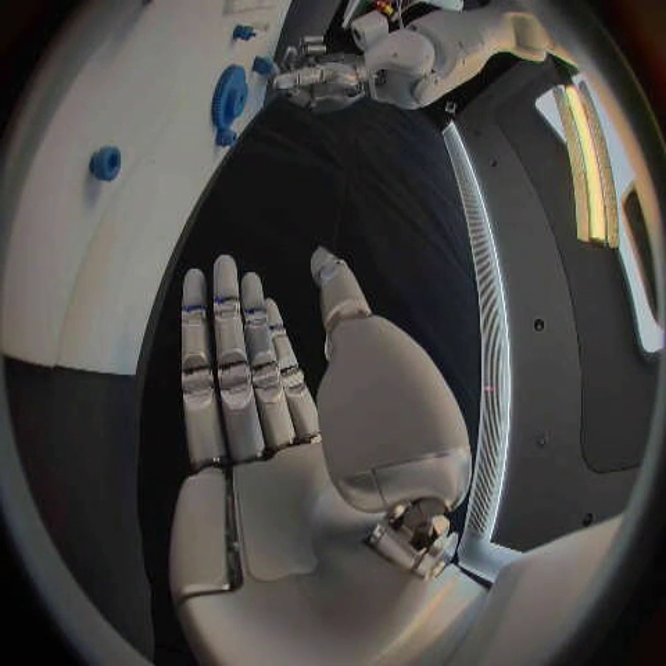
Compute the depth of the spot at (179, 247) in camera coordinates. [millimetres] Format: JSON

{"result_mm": 163}

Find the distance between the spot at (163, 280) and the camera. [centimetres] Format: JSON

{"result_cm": 15.3}

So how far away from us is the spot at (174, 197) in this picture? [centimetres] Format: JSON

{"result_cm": 12.2}

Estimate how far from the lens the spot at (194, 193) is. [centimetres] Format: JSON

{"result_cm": 15.7}

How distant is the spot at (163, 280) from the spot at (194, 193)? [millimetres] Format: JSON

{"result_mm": 86}

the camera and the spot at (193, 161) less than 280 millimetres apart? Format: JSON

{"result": true}

